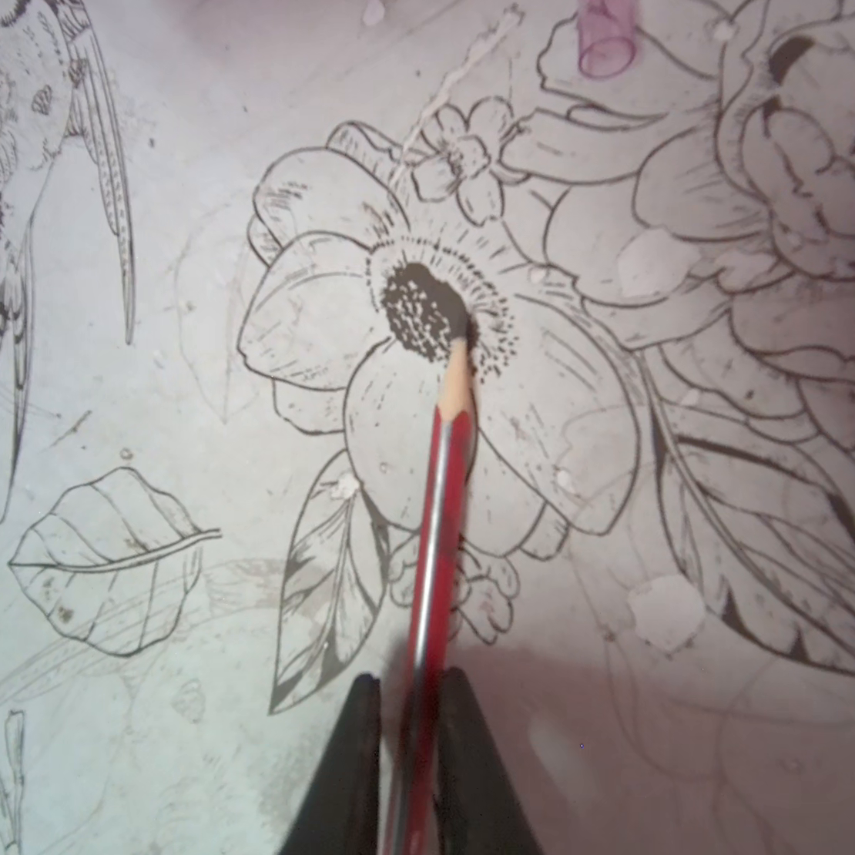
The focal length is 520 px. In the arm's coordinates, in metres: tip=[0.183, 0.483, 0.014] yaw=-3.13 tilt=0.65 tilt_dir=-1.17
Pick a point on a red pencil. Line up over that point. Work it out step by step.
Red pencil: at (440, 500)
Where the gripper would land: (411, 702)
Offset right in the picture ≈ 0.006 m
Offset up in the picture ≈ 0.035 m
Picture right, in the arm's axes = (cos(yaw), sin(yaw)) = (cos(-3.13), sin(-3.13)) = (-1.000, -0.012)
Picture up, in the arm's axes = (-sin(yaw), cos(yaw)) = (0.012, -1.000)
Move = offset right × picture right + offset up × picture up = 0.006 × (-1.000, -0.012) + 0.035 × (0.012, -1.000) = (-0.006, -0.035) m
Target = tip + move = (0.183, 0.483) + (-0.006, -0.035) = (0.177, 0.448) m
Distance to move = √((-0.006)² + (-0.035)²) = 0.036 m
Lined up already (within 0.02 m)? 0.036 ≥ 0.02, so no
